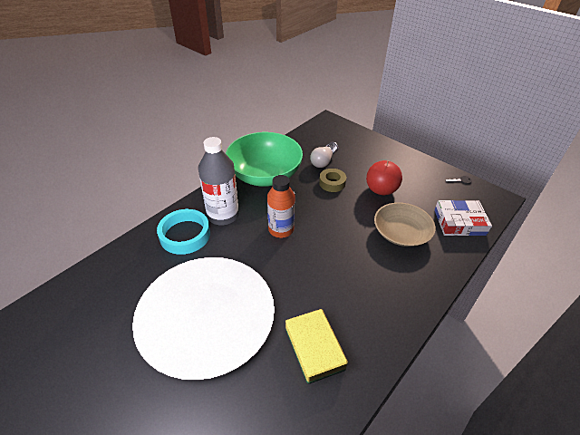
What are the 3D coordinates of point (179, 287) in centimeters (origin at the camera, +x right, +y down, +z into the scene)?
(-18.4, 11.7, 67.2)

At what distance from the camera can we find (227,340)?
0.61 meters

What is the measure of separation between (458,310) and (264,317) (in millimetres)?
1241

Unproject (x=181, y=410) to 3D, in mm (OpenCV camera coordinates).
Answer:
(-145, 259, 540)

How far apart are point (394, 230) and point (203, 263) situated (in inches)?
14.31

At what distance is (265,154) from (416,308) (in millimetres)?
480

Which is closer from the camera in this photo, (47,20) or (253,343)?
(253,343)

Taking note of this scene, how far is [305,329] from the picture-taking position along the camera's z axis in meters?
0.60

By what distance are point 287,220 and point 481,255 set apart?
0.36 meters

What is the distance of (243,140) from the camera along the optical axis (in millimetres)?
909

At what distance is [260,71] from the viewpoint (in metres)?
3.24

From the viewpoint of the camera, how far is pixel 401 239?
0.76 metres

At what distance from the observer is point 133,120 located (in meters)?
2.70

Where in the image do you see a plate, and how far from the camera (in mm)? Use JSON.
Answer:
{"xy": [203, 318], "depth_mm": 635}

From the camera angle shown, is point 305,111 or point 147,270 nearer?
point 147,270

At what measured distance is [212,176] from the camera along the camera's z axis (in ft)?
2.30

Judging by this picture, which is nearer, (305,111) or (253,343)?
(253,343)

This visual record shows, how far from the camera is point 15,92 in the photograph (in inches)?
115.79
